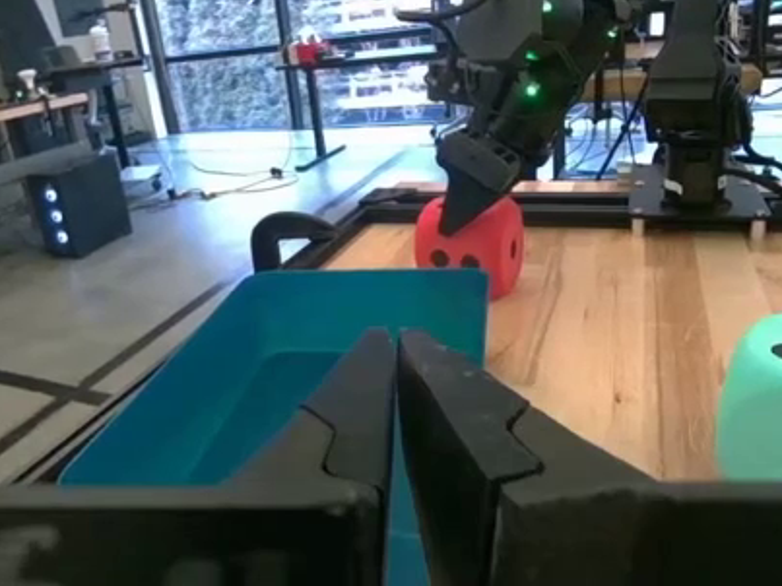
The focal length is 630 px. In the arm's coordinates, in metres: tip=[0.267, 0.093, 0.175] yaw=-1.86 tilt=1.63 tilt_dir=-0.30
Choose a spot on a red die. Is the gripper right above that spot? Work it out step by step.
Red die: pixel (486, 245)
Spot straight below the gripper: below the picture
Gap right in the picture ≈ 0.099 m
Gap up in the picture ≈ 0.413 m
Picture right, in the arm's axes = (cos(yaw), sin(yaw)) = (cos(-1.86), sin(-1.86)) = (-0.285, -0.958)
Picture up, in the arm's axes = (-sin(yaw), cos(yaw)) = (0.958, -0.285)
Move = gap right * picture right + gap up * picture up = 0.099 * (-0.285, -0.958) + 0.413 * (0.958, -0.285) = (0.367, -0.213) m
Target = tip + move = (0.267, 0.093) + (0.367, -0.213) = (0.634, -0.120) m
Length of the move = sqrt(0.367^2 + (-0.213)^2) = 0.424 m
Lined up (within 0.02 m)? 0.424 >= 0.02, so no
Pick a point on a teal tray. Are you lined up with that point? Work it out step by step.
Teal tray: pixel (224, 394)
Spot straight below the gripper: below the picture
Gap right in the picture ≈ -0.111 m
Gap up in the picture ≈ 0.286 m
Picture right, in the arm's axes = (cos(yaw), sin(yaw)) = (cos(-1.86), sin(-1.86)) = (-0.285, -0.958)
Picture up, in the arm's axes = (-sin(yaw), cos(yaw)) = (0.958, -0.285)
Move = gap right * picture right + gap up * picture up = -0.111 * (-0.285, -0.958) + 0.286 * (0.958, -0.285) = (0.306, 0.025) m
Target = tip + move = (0.267, 0.093) + (0.306, 0.025) = (0.573, 0.118) m
Length of the move = sqrt(0.306^2 + 0.025^2) = 0.307 m
Lined up (within 0.02 m)? 0.307 >= 0.02, so no
